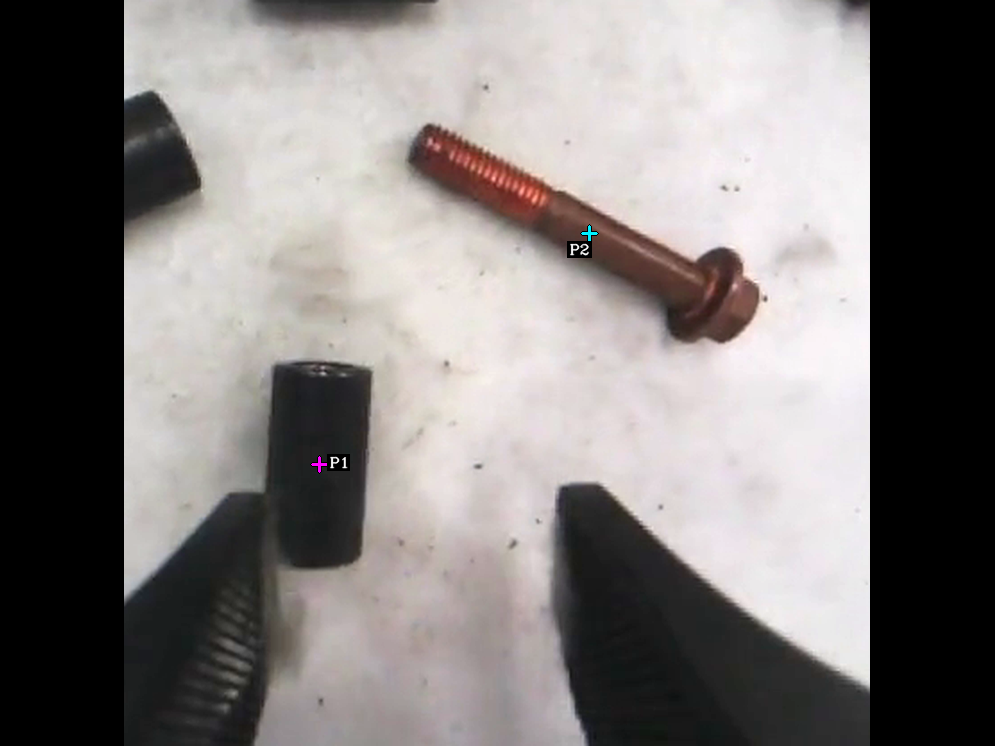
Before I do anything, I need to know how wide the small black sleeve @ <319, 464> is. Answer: roughly 17mm
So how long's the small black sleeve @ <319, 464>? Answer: That's around 35mm.
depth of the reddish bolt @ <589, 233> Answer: It's roughly 164mm from the lens.
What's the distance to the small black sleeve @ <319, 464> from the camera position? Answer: Depth: 146mm.
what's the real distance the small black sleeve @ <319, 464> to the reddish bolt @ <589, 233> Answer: Roughly 65mm in a straight line.
